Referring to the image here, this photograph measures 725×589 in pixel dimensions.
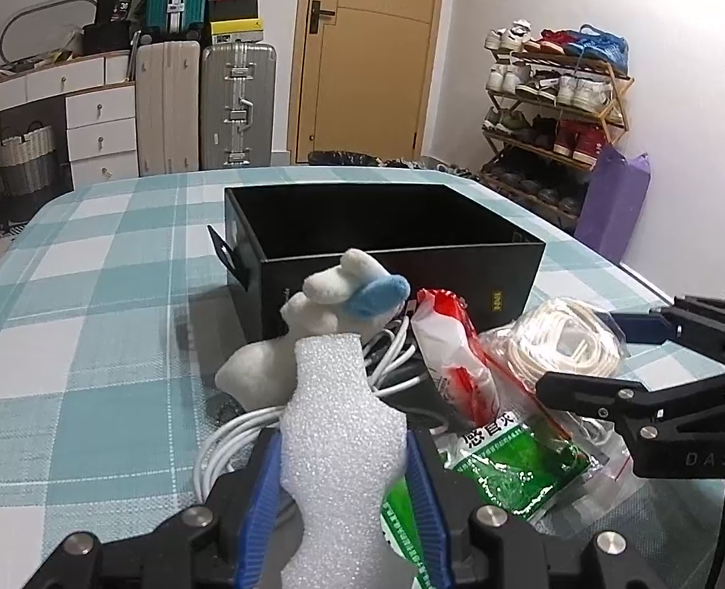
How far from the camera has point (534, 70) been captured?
151.2 cm

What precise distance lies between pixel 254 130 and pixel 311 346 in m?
1.893

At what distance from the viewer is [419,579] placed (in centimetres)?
11.4

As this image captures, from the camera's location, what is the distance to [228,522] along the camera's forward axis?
7.1 cm

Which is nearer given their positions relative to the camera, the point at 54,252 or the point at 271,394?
the point at 271,394

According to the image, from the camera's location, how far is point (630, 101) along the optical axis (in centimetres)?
127.8

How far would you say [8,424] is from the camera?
0.144 meters

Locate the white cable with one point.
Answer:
[230,442]

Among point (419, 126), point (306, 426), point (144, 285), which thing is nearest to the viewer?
point (306, 426)

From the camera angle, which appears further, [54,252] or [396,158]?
[396,158]

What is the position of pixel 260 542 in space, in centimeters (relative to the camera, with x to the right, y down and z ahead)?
(-2.2, 5.4, 7.5)

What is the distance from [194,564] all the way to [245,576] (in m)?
0.010

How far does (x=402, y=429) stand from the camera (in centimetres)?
11.9

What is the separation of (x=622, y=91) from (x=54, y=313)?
71.20 inches

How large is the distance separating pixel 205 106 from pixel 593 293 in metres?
1.803

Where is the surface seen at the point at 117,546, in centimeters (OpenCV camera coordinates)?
(-5.0, 5.0, 6.0)

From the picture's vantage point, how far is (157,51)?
1.402m

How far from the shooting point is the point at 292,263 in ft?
0.593

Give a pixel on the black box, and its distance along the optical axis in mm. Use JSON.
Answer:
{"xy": [382, 237], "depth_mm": 323}
